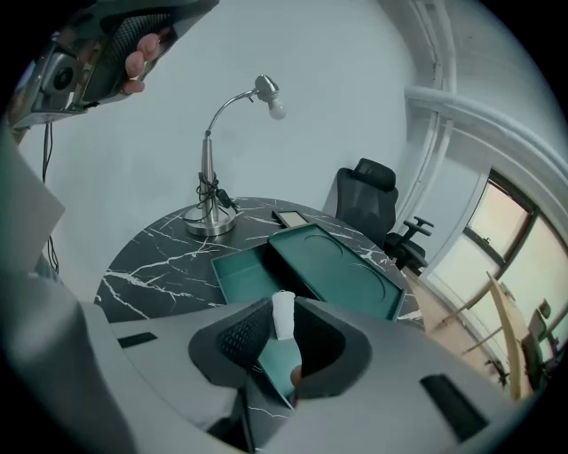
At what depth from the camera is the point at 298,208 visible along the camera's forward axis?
585 mm

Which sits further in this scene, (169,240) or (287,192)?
(287,192)

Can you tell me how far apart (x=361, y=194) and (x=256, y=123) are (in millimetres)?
879

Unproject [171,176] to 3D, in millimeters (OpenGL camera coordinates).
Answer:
(-469, 219, -433)

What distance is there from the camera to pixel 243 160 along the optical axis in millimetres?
583

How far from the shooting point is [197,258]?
0.253 m

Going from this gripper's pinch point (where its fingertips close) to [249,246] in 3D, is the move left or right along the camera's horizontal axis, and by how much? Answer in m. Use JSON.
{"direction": "left", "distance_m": 0.080}

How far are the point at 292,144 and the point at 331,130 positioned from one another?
30.8 cm

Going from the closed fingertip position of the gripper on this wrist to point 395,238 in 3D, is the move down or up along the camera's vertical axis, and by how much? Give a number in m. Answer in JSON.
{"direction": "down", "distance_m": 0.065}

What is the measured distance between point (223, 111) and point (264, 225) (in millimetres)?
510

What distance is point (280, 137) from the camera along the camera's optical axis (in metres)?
0.601

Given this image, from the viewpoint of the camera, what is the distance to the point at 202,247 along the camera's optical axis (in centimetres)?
28.1

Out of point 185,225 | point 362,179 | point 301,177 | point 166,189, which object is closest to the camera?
point 185,225

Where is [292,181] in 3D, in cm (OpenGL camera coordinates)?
(4.9, 29.3, -79.6)

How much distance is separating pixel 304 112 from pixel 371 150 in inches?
31.85

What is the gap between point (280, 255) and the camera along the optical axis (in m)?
0.225

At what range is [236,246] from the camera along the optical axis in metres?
0.313

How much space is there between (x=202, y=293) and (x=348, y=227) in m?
0.537

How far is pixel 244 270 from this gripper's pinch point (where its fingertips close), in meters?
0.162

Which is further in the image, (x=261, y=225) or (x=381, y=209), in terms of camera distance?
(x=381, y=209)

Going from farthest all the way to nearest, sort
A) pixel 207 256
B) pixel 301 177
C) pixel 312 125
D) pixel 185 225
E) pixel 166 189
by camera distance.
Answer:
pixel 301 177, pixel 312 125, pixel 166 189, pixel 185 225, pixel 207 256

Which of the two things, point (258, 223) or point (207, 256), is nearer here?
point (207, 256)

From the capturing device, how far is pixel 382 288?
0.650 feet

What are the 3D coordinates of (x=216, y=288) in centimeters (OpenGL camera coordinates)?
(-12.0, -10.7, -21.0)

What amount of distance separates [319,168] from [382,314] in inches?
34.36

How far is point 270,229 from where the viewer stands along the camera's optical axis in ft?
1.330

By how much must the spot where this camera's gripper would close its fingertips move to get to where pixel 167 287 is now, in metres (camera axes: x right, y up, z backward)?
(-0.203, -0.054, -0.074)
